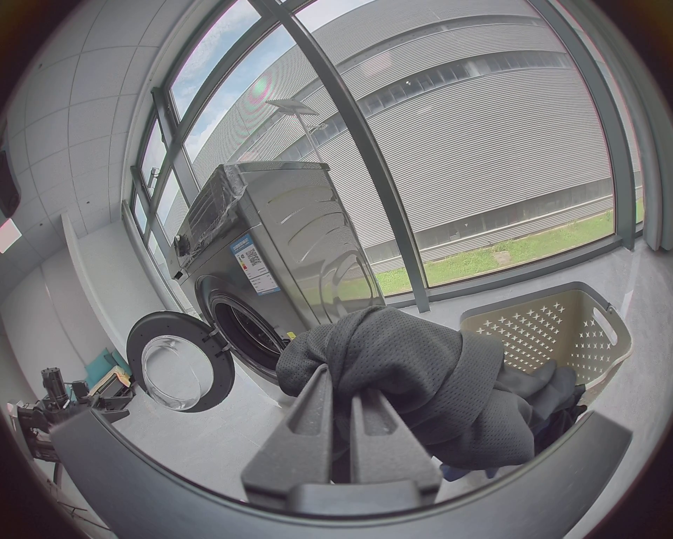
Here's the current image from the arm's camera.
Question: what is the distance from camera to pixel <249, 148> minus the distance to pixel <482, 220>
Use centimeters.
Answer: Measured from the camera, pixel <249, 148> sits behind pixel <482, 220> by 27 centimetres.

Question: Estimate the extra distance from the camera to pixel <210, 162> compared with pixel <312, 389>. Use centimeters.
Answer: Along the optical axis, pixel <210, 162> is offset behind pixel <312, 389> by 115 centimetres.

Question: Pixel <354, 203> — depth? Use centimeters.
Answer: Relative to the camera, pixel <354, 203> sits at a depth of 95 centimetres.

